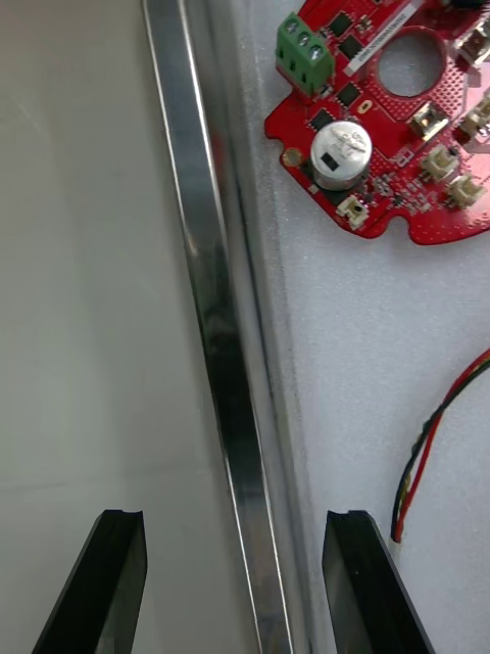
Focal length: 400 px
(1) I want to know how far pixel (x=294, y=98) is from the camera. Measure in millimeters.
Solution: 122 millimeters
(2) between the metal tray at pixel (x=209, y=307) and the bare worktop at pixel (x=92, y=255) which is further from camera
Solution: the bare worktop
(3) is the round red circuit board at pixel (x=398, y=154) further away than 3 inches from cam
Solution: yes
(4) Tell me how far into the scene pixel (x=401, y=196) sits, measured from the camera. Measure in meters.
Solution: 0.119 meters
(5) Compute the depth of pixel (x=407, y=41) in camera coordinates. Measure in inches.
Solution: 4.6 inches
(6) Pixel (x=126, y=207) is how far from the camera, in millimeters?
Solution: 138 millimeters
